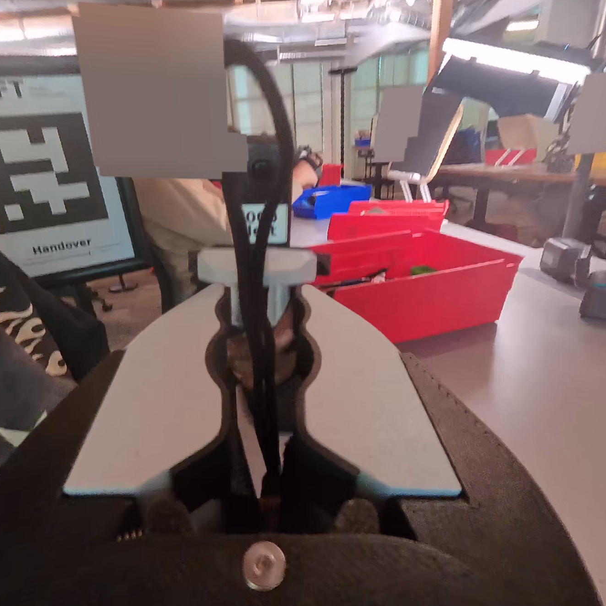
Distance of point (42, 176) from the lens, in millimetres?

492 millimetres.

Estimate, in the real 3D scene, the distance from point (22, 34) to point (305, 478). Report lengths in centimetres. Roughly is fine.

653 centimetres.

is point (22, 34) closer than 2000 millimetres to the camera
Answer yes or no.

No.

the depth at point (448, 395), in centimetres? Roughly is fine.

9 centimetres.

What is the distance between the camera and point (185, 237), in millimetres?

1029 millimetres.

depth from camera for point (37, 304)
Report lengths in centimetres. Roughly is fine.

34 centimetres.

